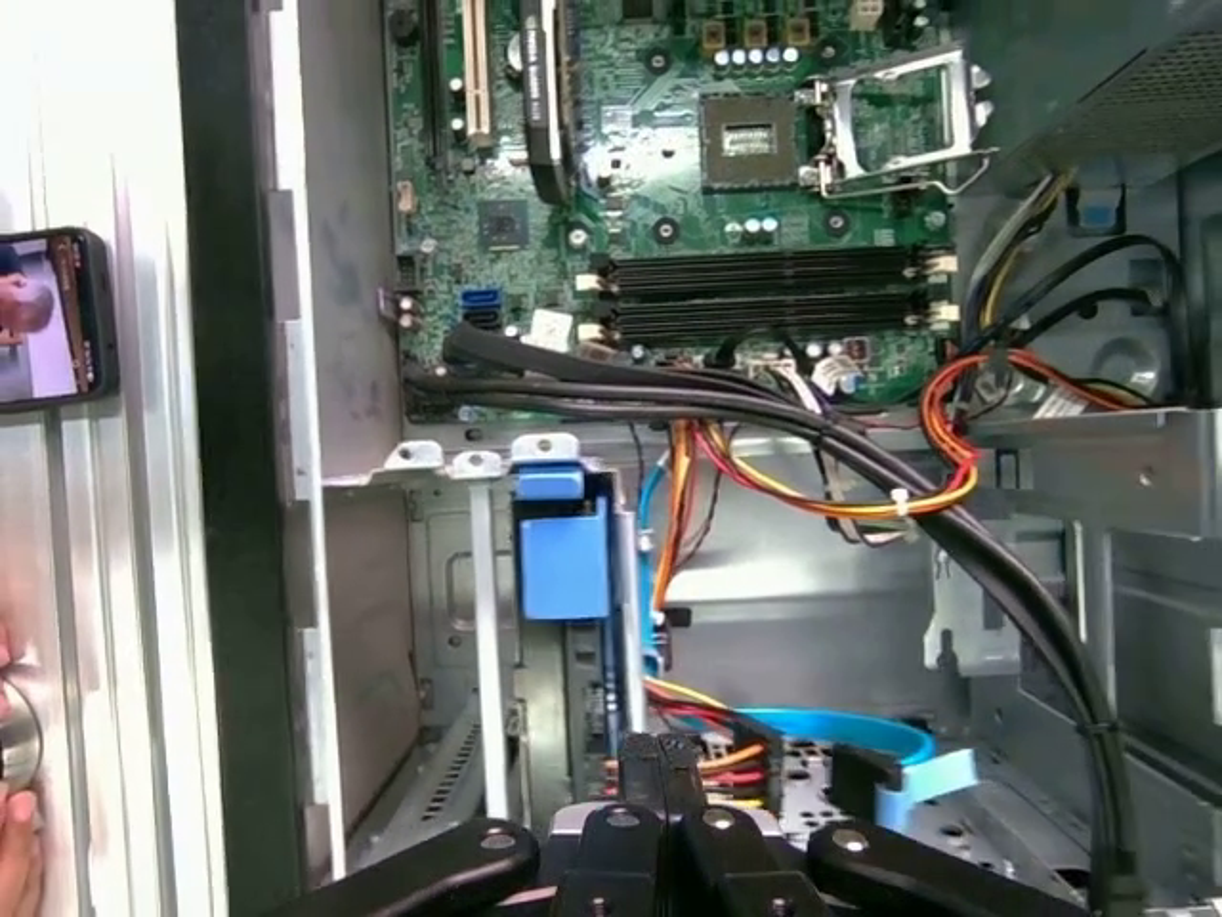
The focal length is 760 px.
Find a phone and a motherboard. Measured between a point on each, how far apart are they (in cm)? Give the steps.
Phone: at (58, 304), depth ≈ 34.0 cm
Motherboard: at (608, 195), depth ≈ 33.4 cm
Gap across the image ≈ 25.5 cm
Depth gap = 34.0 − 33.4 = 0.6 cm
Straight-line distance = √(gap across the image² + depth gap²) = √(25.5² + 0.6²) = 25.5 cm
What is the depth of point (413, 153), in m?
0.334
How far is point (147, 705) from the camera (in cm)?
36.0
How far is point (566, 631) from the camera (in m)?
0.200
